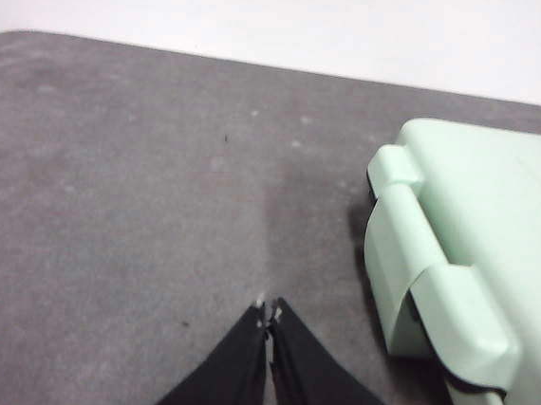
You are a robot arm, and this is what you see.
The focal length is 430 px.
Could you check which is nearer to the camera, the point at (272, 19) or the point at (262, 219)? -> The point at (262, 219)
Could you check which is nearer to the camera, the point at (298, 249) or the point at (268, 295)? -> The point at (268, 295)
Could you check which is nearer to the camera, the point at (326, 49) or the point at (461, 375)? -> The point at (461, 375)
How far away does the point at (320, 147) sit from the point where this was shot? -> 46.5 centimetres
